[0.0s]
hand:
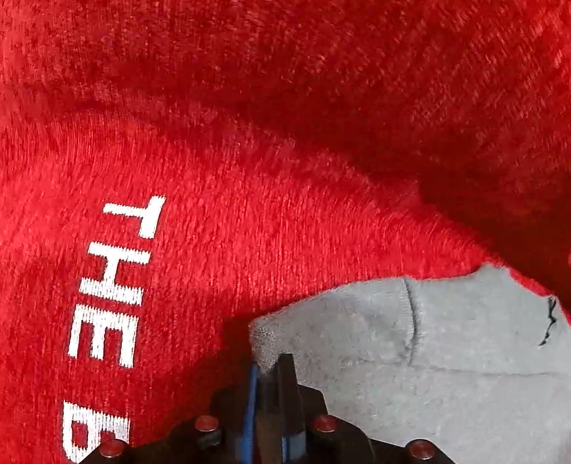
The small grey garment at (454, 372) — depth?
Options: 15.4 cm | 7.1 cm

15.4 cm

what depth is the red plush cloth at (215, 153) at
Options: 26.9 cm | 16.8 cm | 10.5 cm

16.8 cm

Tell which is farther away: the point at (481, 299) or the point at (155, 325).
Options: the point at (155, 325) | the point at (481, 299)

the point at (481, 299)

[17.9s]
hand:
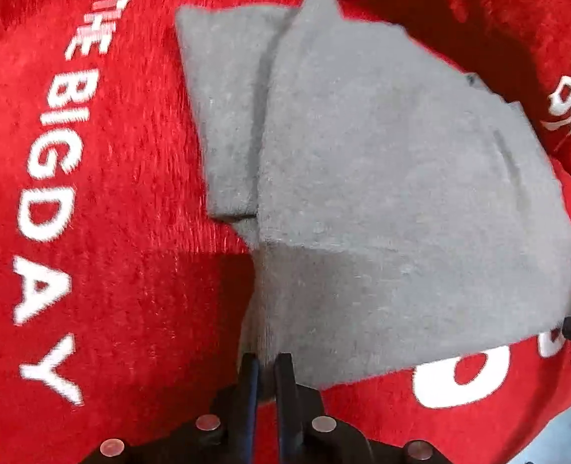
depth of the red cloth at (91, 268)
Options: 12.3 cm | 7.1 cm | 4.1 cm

12.3 cm

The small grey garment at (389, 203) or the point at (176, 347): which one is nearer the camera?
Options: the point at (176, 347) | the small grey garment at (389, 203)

the point at (176, 347)

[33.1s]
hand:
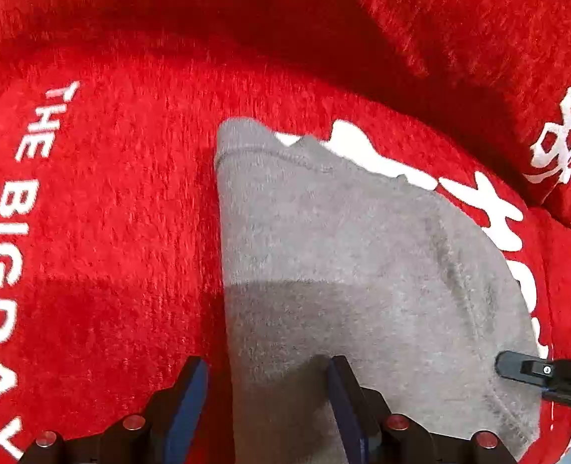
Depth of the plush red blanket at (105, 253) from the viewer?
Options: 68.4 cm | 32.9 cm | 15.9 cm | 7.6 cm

15.9 cm

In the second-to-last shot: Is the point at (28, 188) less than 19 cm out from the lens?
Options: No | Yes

Yes

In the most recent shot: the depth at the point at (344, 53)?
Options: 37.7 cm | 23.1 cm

23.1 cm

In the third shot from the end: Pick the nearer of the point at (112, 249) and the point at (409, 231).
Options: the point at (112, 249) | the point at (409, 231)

the point at (112, 249)

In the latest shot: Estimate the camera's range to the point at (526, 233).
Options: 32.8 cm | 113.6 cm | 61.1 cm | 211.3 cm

32.8 cm

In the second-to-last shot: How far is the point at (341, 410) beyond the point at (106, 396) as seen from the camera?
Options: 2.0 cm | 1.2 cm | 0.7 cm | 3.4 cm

3.4 cm

